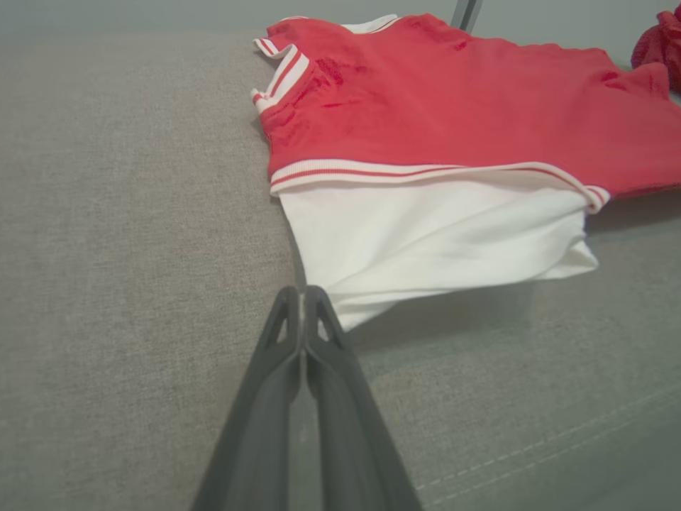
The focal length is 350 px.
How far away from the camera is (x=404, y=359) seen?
0.146 meters

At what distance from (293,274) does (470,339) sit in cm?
8.3

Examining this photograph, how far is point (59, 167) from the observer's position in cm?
16.8

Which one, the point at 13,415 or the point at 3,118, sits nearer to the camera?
the point at 13,415

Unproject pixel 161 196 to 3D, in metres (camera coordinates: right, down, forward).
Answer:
(-0.089, -0.029, 0.168)

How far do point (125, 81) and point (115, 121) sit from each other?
0.056m

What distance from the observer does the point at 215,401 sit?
12.2cm

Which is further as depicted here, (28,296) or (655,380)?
(655,380)

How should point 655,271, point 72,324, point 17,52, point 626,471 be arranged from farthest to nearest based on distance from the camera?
point 17,52
point 655,271
point 626,471
point 72,324

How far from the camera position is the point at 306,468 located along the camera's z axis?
0.118 metres

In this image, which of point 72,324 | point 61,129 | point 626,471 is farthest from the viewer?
point 61,129

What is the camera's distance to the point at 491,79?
12.42 inches

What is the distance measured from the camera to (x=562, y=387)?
15.8 centimetres

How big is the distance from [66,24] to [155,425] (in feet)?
2.419

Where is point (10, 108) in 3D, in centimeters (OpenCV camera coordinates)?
(-20.6, -9.3, 19.7)

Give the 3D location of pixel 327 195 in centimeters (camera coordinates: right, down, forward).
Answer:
(-0.7, -3.1, 18.1)

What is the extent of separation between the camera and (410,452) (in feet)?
0.420

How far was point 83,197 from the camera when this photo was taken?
0.159 m

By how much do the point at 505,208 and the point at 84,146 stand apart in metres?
0.214

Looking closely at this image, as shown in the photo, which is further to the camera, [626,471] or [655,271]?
[655,271]

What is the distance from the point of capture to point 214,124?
0.696 feet

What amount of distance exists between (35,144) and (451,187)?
0.733 ft

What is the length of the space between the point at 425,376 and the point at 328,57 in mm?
244
